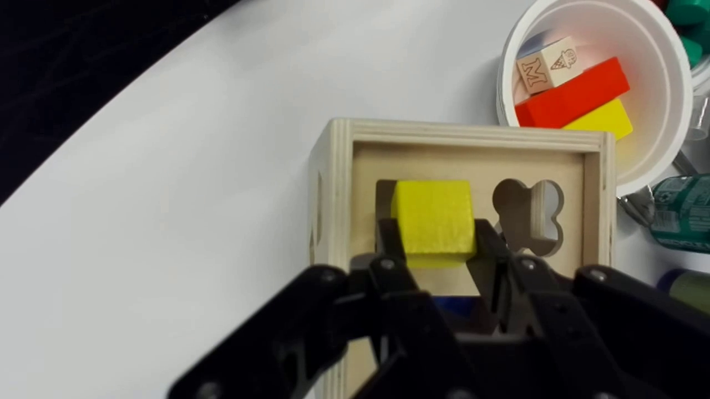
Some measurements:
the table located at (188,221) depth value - 11.6 inches
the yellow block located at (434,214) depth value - 6.2 inches
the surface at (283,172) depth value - 12.0 inches
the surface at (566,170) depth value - 7.7 inches
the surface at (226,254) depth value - 11.7 inches
